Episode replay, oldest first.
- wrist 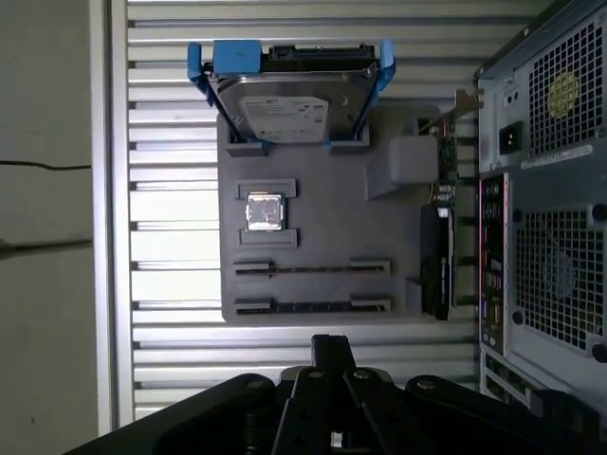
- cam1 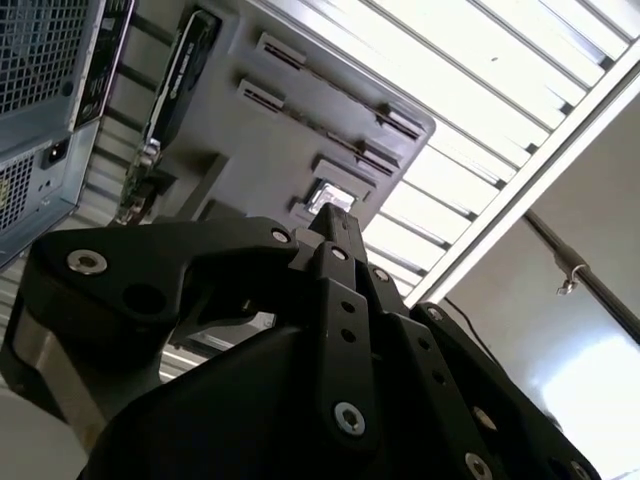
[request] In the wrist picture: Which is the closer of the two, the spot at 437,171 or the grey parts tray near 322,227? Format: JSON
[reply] {"value": "spot at 437,171"}
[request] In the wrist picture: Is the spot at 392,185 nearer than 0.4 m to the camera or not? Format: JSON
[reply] {"value": true}
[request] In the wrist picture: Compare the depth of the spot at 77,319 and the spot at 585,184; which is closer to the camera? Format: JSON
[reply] {"value": "spot at 585,184"}
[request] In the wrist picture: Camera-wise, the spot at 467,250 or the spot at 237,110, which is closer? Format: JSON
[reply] {"value": "spot at 237,110"}
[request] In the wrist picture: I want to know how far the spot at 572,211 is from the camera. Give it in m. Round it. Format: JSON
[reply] {"value_m": 0.24}
